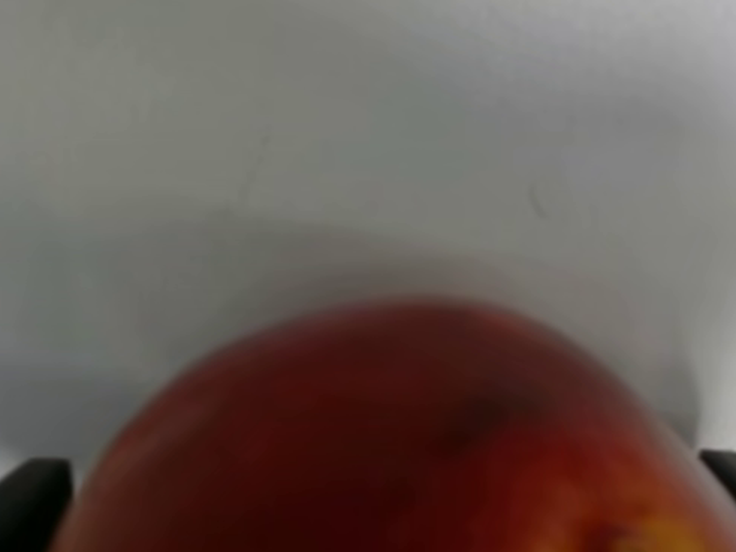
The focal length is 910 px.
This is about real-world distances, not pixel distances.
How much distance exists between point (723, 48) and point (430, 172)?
38 millimetres

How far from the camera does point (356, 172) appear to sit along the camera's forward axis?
11.8cm

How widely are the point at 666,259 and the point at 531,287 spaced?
1.7cm

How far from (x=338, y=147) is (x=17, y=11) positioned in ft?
0.141

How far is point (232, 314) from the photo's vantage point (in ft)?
0.410

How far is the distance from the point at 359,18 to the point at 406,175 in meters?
0.020

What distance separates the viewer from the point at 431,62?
4.45 inches

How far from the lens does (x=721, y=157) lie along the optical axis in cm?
11.3

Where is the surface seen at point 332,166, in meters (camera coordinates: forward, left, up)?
(0.118, 0.005, 0.014)

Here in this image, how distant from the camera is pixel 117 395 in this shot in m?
0.129

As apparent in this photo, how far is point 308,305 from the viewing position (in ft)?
0.406

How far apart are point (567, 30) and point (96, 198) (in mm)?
64

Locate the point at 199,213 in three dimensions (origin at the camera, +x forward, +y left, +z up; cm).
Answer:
(12.1, 2.2, 0.8)

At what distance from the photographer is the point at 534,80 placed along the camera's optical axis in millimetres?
113

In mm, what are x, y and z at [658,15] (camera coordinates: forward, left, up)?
(110, -35, 31)

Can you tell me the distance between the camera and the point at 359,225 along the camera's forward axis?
0.120 m

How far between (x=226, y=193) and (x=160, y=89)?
1.5cm

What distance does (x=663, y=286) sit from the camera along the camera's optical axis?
0.118 meters
